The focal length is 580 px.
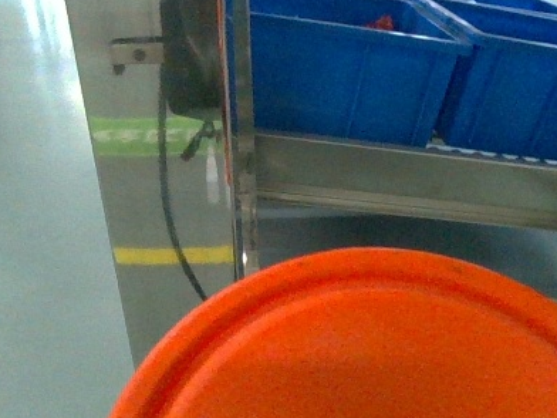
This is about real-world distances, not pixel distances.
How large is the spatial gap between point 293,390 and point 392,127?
81.1 cm

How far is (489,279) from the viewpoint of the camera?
83mm

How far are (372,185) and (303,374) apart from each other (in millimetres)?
778

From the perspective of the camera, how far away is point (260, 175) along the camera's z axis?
82.7cm

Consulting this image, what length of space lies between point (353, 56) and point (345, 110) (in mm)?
80

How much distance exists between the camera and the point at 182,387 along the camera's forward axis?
0.270 ft

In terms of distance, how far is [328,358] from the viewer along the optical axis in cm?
8.3

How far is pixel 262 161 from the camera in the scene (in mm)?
815

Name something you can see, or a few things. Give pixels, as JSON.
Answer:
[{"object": "orange disc", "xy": [399, 417]}]

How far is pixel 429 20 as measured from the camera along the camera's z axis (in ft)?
3.095

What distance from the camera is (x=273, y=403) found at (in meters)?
0.081

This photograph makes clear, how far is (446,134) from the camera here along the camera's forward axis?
2.914ft

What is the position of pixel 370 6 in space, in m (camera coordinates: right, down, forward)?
(0.173, -0.385, 1.094)

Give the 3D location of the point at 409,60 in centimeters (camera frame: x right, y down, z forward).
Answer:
(18.3, -20.8, 80.7)
